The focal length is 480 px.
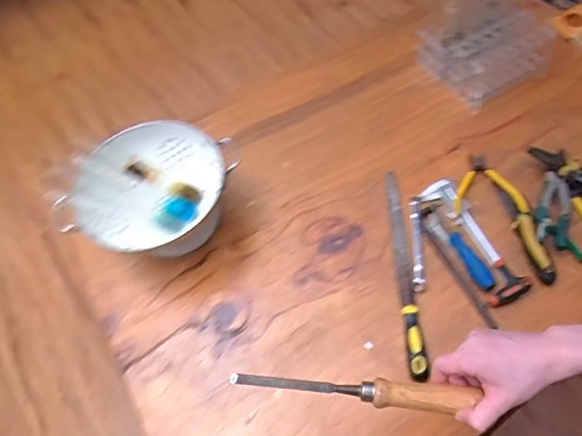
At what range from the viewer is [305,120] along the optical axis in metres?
0.89

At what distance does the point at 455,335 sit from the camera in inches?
27.84

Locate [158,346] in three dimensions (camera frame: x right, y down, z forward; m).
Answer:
(-0.195, 0.192, 0.752)

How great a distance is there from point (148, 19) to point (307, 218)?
1.76 metres

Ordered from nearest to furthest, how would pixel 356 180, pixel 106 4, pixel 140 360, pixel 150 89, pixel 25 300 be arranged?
pixel 140 360 → pixel 356 180 → pixel 25 300 → pixel 150 89 → pixel 106 4

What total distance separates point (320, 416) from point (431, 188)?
1.316 feet

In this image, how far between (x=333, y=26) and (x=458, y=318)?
5.297 feet

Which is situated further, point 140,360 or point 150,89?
point 150,89

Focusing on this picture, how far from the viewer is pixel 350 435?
25.43 inches

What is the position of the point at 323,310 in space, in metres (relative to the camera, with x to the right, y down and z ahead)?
(0.050, 0.140, 0.723)

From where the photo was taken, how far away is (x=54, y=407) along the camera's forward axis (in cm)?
145.1

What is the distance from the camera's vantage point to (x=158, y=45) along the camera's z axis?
82.80 inches

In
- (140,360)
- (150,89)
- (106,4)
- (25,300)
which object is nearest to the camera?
(140,360)

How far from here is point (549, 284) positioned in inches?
26.93

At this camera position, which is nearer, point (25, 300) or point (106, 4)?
point (25, 300)

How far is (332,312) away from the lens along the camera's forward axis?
72.1 centimetres

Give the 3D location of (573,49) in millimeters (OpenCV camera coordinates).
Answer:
(542, -324, 863)

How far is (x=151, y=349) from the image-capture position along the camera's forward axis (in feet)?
2.46

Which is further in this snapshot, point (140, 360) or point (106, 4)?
point (106, 4)

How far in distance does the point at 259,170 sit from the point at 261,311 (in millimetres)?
245

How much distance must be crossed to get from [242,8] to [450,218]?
1690 millimetres

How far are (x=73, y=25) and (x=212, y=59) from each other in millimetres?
730

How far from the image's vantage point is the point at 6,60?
2210 mm
